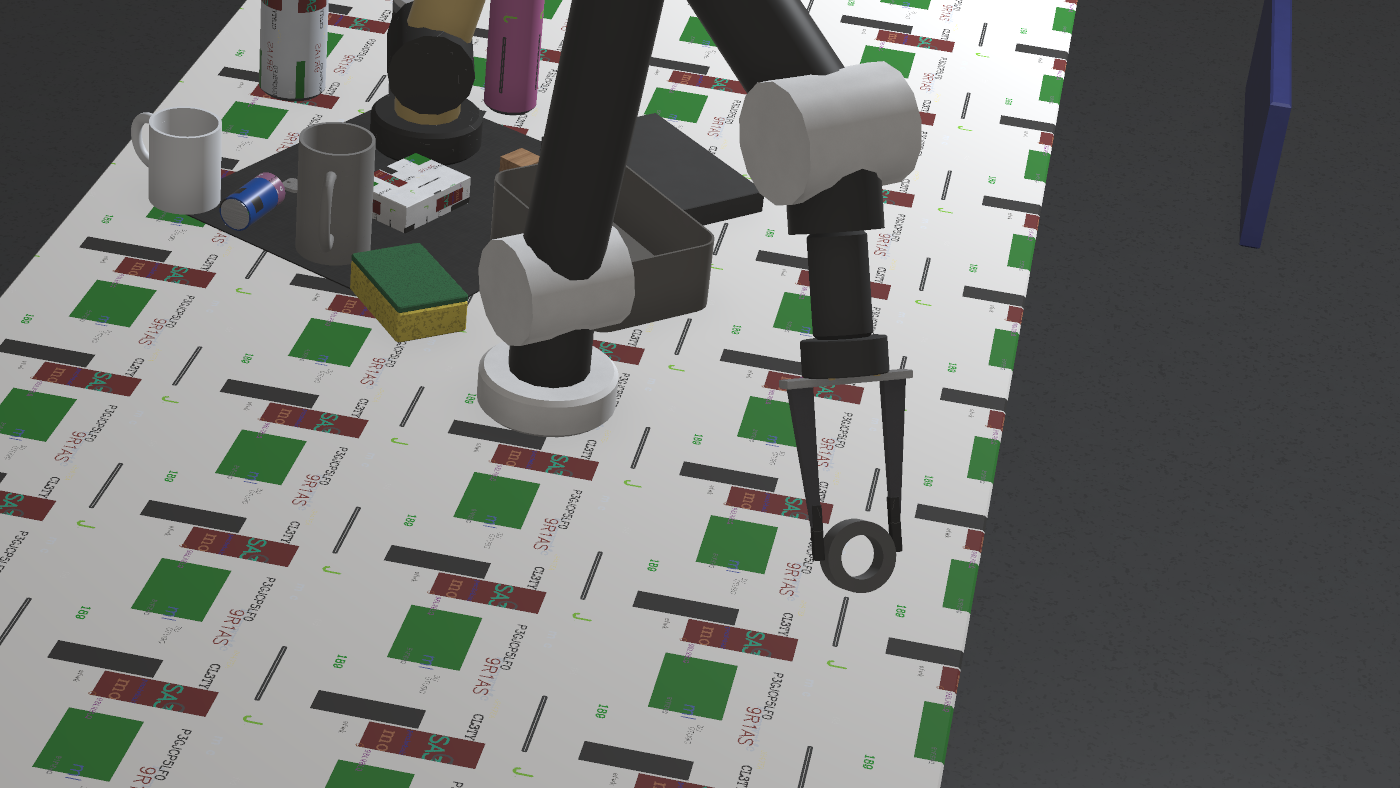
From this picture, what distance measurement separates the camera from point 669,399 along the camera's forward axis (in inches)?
97.09

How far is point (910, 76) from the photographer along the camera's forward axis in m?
3.088

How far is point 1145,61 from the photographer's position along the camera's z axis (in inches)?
206.15

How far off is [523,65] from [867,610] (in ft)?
2.861

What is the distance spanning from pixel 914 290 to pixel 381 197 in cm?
49.7

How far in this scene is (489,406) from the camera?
7.880 feet

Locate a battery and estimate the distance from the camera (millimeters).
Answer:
(252, 201), 2634 millimeters

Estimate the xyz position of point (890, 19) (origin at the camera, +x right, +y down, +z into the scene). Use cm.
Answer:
(21.0, -41.4, 321.5)

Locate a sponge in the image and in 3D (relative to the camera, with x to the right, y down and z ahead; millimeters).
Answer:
(408, 292), at (-251, -87, 2503)

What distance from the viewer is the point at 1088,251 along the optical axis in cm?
457.0

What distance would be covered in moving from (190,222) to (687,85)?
1.972 ft

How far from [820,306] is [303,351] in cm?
59.2

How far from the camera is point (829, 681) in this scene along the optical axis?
7.028ft

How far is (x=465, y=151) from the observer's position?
9.184 feet

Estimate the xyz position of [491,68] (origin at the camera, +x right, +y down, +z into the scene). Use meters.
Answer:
(-0.207, -0.323, 2.889)

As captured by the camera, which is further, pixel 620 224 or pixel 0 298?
pixel 620 224

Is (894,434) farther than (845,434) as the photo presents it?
No

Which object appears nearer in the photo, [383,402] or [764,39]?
[764,39]

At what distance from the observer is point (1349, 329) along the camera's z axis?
14.545ft
